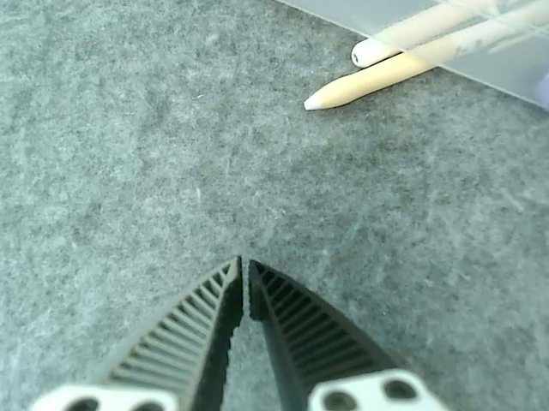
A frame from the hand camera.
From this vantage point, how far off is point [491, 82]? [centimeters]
17.2 cm

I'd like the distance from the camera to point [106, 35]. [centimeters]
18.6 cm

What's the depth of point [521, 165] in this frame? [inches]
6.4 in

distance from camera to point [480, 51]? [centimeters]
17.4 cm

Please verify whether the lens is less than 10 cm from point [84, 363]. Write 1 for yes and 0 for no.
0

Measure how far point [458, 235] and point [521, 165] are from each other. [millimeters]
41 mm

